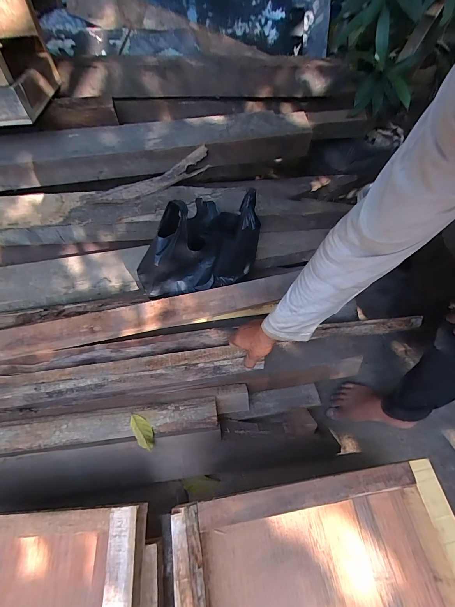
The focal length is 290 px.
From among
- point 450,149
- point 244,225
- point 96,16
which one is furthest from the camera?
point 96,16

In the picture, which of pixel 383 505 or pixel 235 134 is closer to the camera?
pixel 383 505

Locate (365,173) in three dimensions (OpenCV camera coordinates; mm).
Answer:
(496, -469, 1049)

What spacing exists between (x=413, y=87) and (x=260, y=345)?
123.3 cm

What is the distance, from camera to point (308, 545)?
44.7cm

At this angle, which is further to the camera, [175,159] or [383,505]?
[175,159]

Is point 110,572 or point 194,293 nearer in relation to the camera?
point 110,572

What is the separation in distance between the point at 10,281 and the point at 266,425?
77.3 cm

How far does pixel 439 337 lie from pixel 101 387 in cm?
70.9

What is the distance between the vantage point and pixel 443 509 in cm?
43.3

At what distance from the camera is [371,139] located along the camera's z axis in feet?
3.670

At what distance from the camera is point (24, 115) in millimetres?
645

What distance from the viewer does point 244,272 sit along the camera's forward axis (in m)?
0.756

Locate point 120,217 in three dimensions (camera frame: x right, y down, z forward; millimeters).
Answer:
(-280, -226, 763)

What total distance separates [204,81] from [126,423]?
973 millimetres

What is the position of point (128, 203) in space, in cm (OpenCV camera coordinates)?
(-26.2, -26.7, 77.4)

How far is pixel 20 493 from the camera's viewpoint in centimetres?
67.8

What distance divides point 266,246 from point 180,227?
324mm

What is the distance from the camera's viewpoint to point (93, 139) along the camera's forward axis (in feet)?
2.608

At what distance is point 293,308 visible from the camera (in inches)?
19.43

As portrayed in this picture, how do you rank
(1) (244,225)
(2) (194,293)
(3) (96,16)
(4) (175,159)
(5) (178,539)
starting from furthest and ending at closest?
(3) (96,16), (4) (175,159), (2) (194,293), (1) (244,225), (5) (178,539)

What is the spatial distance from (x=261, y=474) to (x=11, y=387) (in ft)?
2.035

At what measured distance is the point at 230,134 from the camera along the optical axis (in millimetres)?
843
